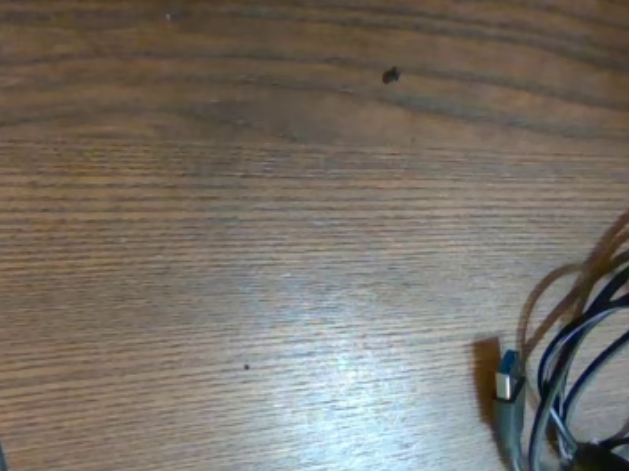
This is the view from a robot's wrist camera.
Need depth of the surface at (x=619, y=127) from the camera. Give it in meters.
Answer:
0.189 m
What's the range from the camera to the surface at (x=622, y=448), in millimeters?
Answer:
262 mm
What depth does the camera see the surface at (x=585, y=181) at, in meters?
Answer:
0.192 m
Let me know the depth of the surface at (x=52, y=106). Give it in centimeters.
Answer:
12.2 cm
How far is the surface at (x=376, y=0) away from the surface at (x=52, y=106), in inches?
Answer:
3.1 in
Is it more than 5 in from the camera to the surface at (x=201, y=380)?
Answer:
Yes
